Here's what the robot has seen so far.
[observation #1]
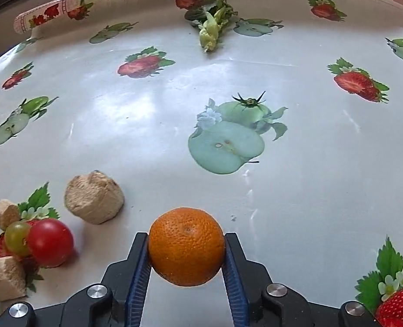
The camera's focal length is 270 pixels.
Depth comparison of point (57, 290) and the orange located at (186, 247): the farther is point (57, 290).
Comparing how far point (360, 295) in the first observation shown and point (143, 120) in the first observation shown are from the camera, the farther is point (143, 120) in the first observation shown.
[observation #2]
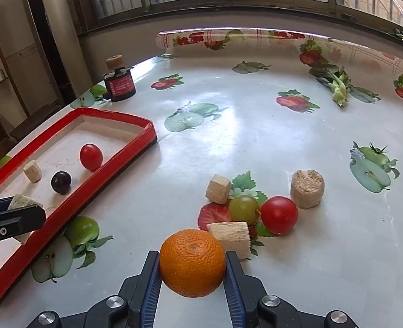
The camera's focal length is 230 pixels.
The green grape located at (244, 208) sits 188 mm from the camera.
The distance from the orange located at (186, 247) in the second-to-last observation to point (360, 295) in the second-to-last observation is 113 mm.
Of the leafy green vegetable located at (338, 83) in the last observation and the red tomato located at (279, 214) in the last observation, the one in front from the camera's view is the red tomato.
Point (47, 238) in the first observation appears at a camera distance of 141 mm.
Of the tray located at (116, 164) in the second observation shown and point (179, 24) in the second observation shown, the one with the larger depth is point (179, 24) in the second observation shown.
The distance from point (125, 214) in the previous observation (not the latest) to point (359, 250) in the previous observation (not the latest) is 158 mm.
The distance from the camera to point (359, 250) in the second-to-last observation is 142 mm.
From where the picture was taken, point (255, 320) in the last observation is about 63 mm away.
